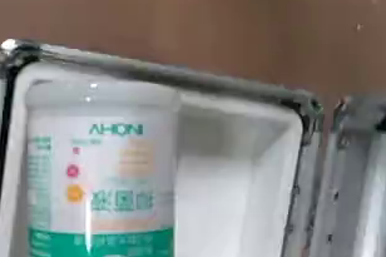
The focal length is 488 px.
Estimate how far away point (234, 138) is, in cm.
27.7
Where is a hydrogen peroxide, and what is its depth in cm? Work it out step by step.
Position in the image: (100, 216)
Edges: (29, 252), (173, 252)
Apparent size = 173 - 29 = 144 px
Real size ≈ 4.1 cm
Depth = focal length · real size / apparent size = 488 · 4.1 / 144 = 13.9 cm
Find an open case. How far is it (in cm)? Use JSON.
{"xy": [230, 208], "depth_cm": 28.1}
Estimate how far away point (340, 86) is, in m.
0.374
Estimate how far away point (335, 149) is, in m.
0.240
